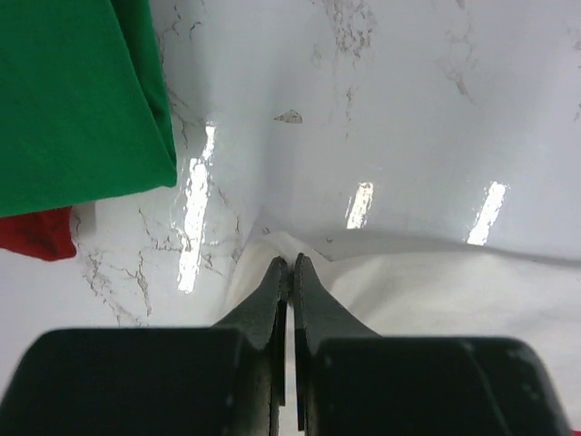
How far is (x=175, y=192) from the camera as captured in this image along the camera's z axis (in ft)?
0.536

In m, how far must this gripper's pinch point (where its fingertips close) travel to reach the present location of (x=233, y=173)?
0.049

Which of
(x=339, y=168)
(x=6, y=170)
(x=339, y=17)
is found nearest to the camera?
(x=6, y=170)

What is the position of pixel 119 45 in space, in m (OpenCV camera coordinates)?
(-0.047, -0.047, 0.095)

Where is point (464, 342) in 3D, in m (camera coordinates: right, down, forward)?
(0.016, 0.012, 0.033)

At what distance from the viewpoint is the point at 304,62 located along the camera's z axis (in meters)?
0.146

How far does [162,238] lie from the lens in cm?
17.2

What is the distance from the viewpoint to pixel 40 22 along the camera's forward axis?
88 mm

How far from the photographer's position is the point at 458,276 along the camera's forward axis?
0.189 meters

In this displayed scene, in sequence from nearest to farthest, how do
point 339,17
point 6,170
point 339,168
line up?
point 6,170 → point 339,17 → point 339,168

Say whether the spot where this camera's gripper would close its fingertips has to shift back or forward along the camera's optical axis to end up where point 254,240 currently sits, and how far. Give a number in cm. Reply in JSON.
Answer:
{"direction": "forward", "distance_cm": 2.6}

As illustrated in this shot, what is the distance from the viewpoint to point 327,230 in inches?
6.91

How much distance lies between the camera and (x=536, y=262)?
0.625ft

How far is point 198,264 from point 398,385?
15.9 cm

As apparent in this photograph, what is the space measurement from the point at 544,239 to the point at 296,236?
131 mm

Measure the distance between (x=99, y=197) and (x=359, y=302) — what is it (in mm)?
133

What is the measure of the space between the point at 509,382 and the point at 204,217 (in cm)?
15.2

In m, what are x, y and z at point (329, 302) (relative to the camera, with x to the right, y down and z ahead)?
(0.009, 0.022, 0.094)

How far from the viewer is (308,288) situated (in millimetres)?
104

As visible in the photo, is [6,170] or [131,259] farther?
[131,259]

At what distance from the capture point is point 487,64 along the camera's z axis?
0.494ft

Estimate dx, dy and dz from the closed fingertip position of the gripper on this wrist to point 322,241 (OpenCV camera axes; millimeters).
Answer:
(15, -8, 28)

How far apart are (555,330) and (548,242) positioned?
2.45 inches

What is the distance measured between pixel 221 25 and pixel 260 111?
3.6cm

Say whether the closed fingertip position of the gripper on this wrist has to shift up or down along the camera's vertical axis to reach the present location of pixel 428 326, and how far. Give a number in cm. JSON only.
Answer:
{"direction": "down", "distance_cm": 4.2}

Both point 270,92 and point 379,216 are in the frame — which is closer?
point 270,92
